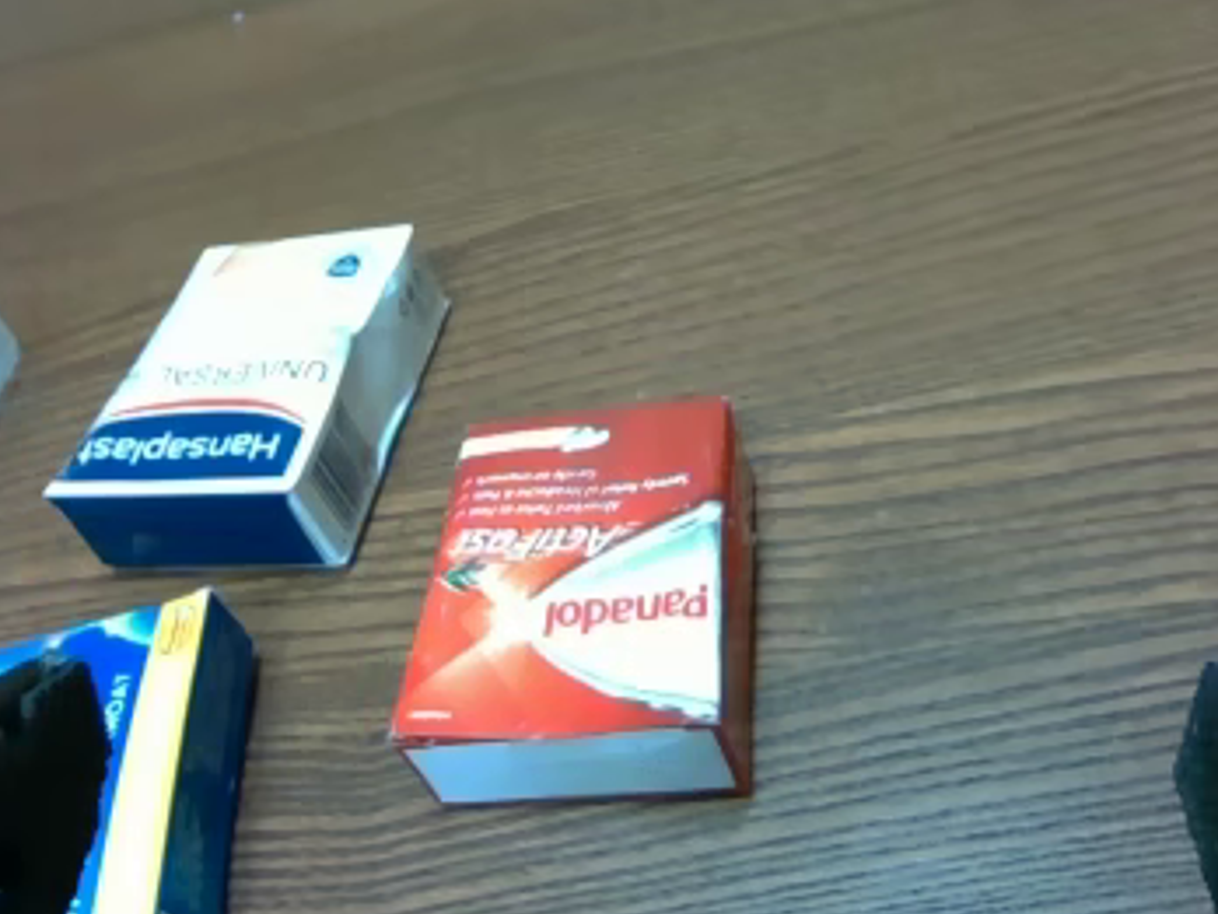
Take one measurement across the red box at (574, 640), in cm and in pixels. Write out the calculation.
Real size ~ 9.1 cm
Opposite edges: (574, 414), (574, 796)
Size in pixels = 796 - 414 = 382 px
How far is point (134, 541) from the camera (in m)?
0.32
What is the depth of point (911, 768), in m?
0.23
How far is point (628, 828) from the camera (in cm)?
24.1
